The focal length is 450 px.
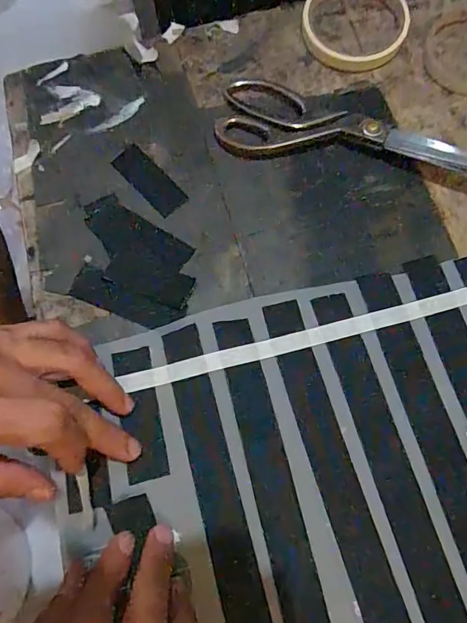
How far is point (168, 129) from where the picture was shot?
36.9cm

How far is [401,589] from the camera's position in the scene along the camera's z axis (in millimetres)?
278

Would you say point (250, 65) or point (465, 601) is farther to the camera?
point (250, 65)

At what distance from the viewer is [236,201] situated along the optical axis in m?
0.348

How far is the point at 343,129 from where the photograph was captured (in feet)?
1.157

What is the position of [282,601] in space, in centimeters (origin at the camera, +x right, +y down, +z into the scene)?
(2.8, 16.6, 26.4)

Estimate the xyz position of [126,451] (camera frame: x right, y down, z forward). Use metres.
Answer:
(-0.065, 0.085, 0.278)

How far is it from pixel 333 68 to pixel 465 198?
0.157 meters

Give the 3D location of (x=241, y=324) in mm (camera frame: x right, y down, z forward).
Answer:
(6, 9, 317)

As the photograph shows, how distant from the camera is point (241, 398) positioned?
301 millimetres

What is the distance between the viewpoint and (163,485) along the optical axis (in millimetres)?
285

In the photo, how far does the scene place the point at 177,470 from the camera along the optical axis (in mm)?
291

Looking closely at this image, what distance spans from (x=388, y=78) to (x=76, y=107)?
0.863 feet

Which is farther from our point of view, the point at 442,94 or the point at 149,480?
the point at 442,94

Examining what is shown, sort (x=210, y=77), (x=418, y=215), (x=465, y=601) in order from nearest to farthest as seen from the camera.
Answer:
(x=465, y=601), (x=418, y=215), (x=210, y=77)

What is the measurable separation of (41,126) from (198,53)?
14.6 centimetres

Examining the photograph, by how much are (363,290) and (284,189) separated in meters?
0.098

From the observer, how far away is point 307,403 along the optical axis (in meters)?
0.306

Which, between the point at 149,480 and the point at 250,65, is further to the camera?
the point at 250,65

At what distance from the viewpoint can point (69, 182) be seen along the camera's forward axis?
0.355 meters

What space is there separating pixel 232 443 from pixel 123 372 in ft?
0.284

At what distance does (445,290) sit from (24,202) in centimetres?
31.9

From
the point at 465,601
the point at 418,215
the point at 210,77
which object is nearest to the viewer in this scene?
the point at 465,601
